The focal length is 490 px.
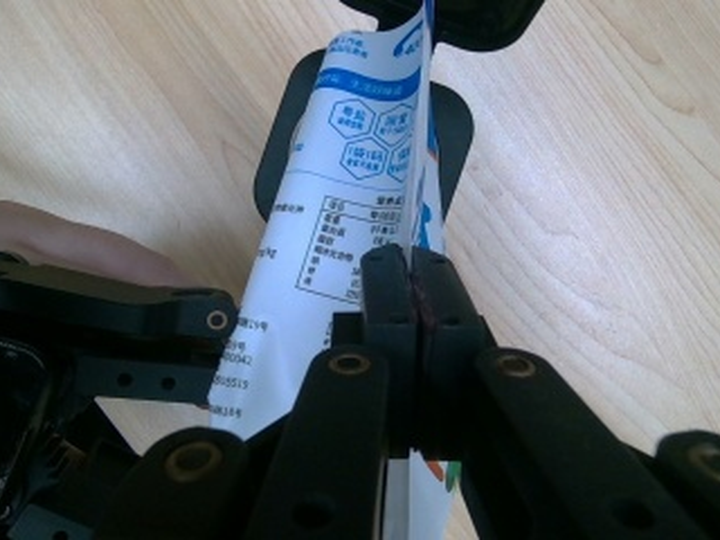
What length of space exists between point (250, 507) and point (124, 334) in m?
0.078

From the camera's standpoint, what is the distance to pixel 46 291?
0.376 feet

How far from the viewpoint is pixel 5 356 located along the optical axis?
11.1 centimetres

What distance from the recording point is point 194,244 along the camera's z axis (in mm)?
262

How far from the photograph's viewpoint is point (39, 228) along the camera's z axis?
16.2 centimetres

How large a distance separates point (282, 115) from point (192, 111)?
0.103 metres

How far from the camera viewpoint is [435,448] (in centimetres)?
8.6

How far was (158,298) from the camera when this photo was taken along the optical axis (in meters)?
0.124

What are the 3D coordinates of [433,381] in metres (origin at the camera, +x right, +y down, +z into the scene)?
(0.012, 0.019, 0.082)

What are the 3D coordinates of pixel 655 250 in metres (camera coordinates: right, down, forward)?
(0.166, -0.011, 0.272)

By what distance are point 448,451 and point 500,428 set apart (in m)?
0.022

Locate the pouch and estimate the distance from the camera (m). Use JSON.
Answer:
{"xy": [363, 169], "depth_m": 0.149}

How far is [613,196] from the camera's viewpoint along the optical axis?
0.887ft

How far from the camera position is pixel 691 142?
0.889ft

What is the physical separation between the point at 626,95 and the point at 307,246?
0.230m

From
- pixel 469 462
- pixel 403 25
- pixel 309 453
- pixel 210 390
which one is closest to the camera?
pixel 309 453

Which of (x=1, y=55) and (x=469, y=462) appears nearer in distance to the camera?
(x=469, y=462)

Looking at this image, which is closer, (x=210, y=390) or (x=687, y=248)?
(x=210, y=390)
